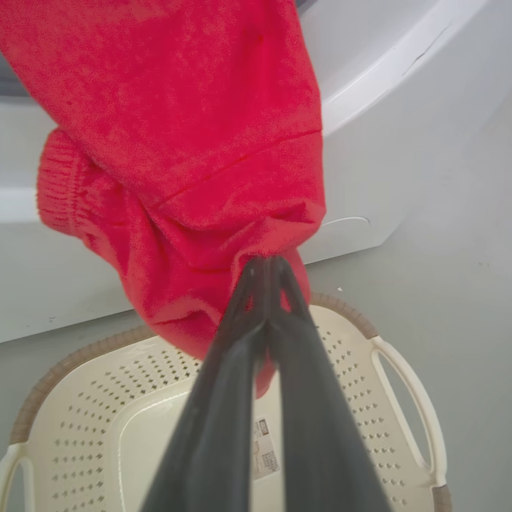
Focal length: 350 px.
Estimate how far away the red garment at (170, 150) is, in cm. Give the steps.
True span: about 13.1 cm
Edges: (37, 195), (319, 101)
Span in pixels = sqrt((319 - 37)^2 + (195 - 101)^2) = 297 px
Distance from the camera = focal length * true span / span in pixels = 350 * 13.1 / 297 = 15.4 cm
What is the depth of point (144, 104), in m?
0.146
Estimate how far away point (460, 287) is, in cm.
52.2
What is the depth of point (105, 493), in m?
0.341
